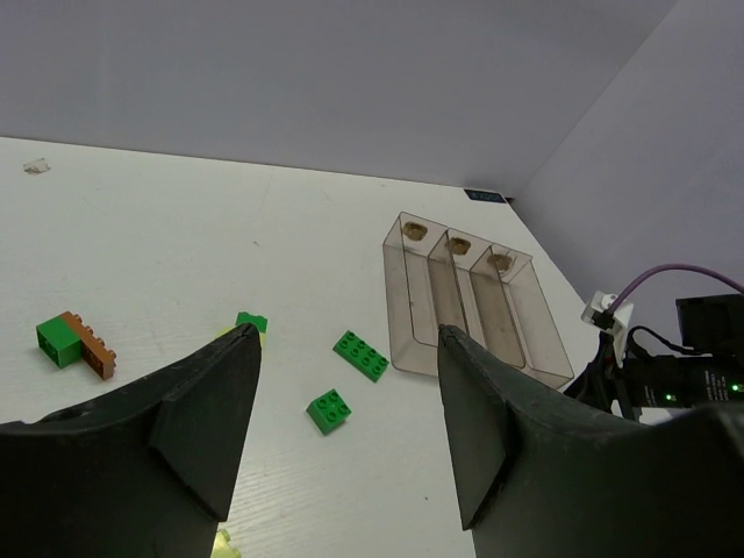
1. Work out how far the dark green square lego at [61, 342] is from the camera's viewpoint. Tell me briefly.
385 millimeters, roughly.
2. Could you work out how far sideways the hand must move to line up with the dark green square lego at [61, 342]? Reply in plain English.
Roughly 253 millimeters to the left for the dark green square lego at [61, 342].
